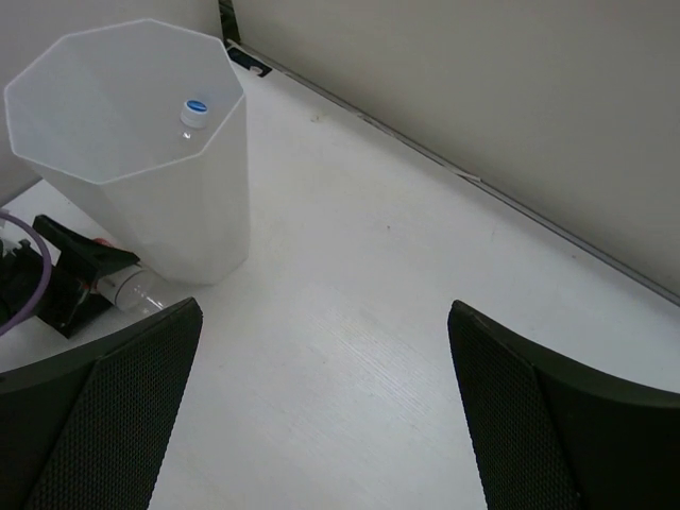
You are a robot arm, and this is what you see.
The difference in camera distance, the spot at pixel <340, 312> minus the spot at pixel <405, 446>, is 0.08m.
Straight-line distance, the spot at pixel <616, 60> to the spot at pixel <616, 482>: 0.55m.
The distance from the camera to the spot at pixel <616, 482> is 0.06m.
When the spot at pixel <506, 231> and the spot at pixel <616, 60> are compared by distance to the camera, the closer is the spot at pixel <616, 60>.
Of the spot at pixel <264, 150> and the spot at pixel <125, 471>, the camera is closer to the spot at pixel <125, 471>.
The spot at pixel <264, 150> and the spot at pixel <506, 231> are 0.44m apart.
